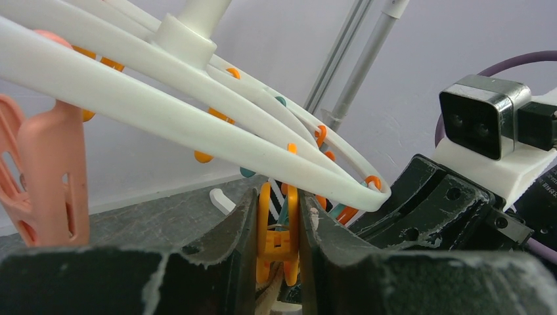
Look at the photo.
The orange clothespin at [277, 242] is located 3.0 cm from the end effector's fingertips.
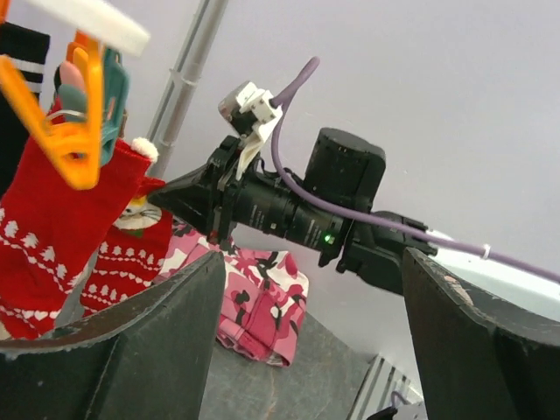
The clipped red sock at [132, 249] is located 36.2 cm from the end effector's fingertips.
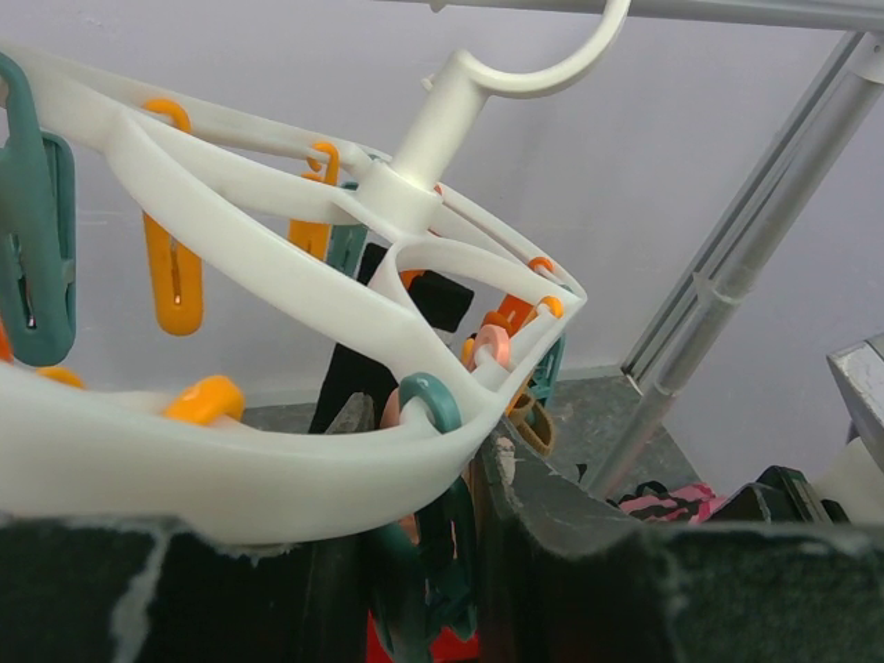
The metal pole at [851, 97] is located 30.1 cm from the end effector's fingertips.
